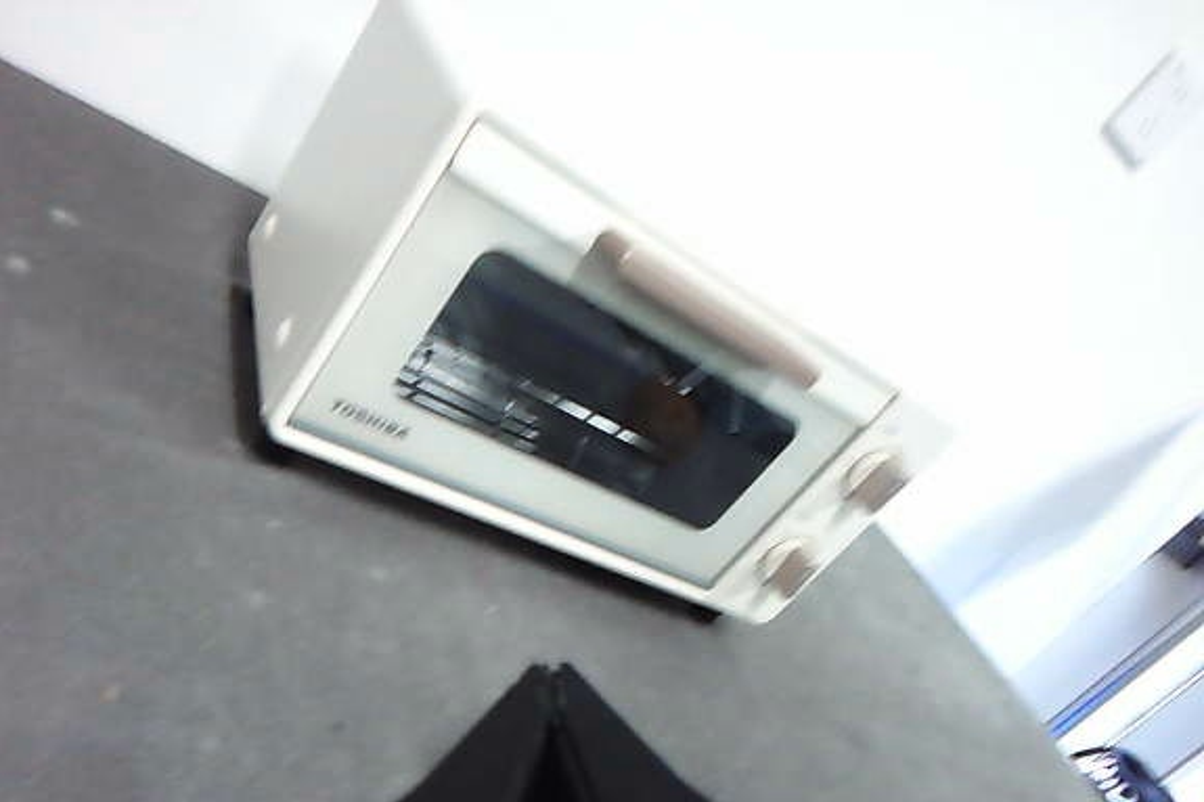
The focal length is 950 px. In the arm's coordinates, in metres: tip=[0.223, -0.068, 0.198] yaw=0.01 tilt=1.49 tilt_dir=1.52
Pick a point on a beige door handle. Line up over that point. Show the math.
Beige door handle: at (736, 323)
Spot straight below the gripper: below the image
Error right in the image ≈ 0.092 m
Error up in the image ≈ 0.329 m
Image right, in the arm's axes = (cos(yaw), sin(yaw)) = (cos(0.01), sin(0.01)) = (1.000, 0.010)
Image up, in the arm's axes = (-sin(yaw), cos(yaw)) = (-0.010, 1.000)
Move = error right × image right + error up × image up = 0.092 × (1.000, 0.010) + 0.329 × (-0.010, 1.000) = (0.089, 0.330) m
Target = tip + move = (0.223, -0.068) + (0.089, 0.330) = (0.312, 0.262) m
Length of the move = √(0.089² + 0.330²) = 0.342 m
Lined up before the move (within 0.02 m)? 0.342 ≥ 0.02, so no
